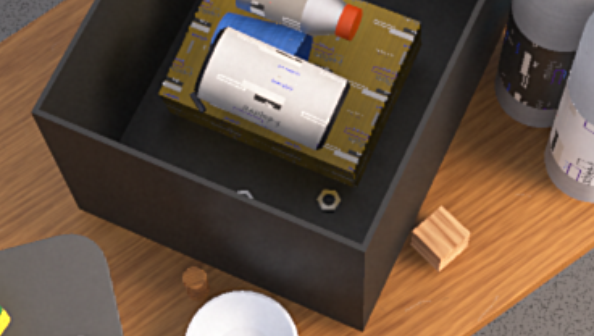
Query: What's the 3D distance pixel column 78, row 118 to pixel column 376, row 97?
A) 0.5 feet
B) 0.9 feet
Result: B
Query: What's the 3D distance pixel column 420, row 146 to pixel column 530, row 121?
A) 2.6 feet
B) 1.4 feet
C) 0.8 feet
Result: C
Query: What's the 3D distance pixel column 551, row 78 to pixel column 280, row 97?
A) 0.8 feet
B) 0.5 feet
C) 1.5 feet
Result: A
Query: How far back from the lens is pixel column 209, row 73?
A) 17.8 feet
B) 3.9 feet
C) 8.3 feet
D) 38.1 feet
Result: B
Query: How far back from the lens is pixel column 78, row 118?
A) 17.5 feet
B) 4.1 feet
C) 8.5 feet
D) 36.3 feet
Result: B
